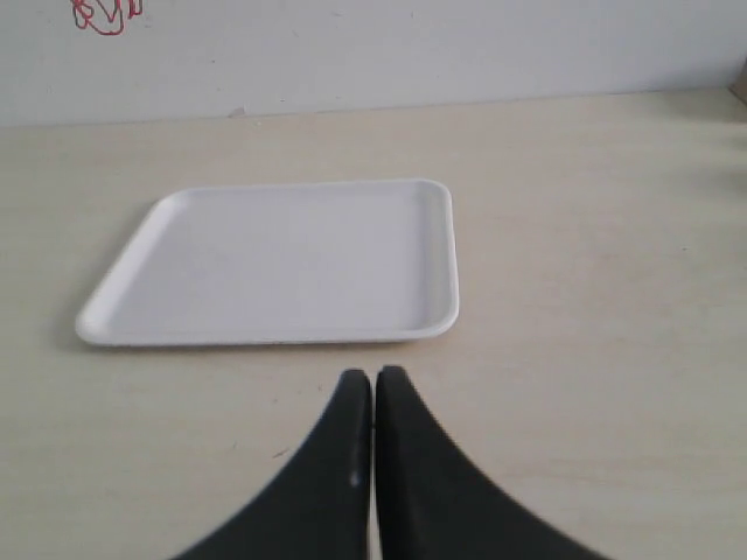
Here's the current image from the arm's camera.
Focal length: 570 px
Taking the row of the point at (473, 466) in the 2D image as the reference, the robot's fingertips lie above it.
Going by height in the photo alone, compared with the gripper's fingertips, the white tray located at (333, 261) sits higher.
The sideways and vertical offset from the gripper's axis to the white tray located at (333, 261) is 2.6 centimeters to the left and 8.5 centimeters down.
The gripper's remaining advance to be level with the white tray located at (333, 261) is 30.8 centimeters.
